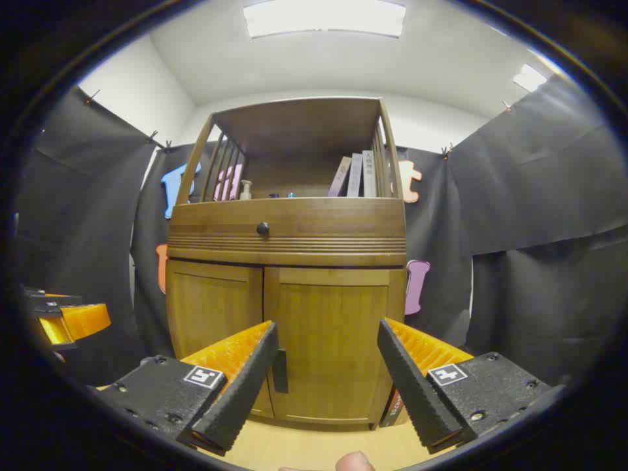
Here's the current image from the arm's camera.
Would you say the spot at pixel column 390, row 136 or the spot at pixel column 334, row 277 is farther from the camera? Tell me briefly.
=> The spot at pixel column 390, row 136 is more distant.
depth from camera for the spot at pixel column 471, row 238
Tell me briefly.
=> It's 0.919 m away.
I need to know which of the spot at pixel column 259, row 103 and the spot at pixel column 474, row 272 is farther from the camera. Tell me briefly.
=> I think the spot at pixel column 474, row 272.
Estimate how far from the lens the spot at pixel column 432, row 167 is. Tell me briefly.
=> The depth is 1.182 m.
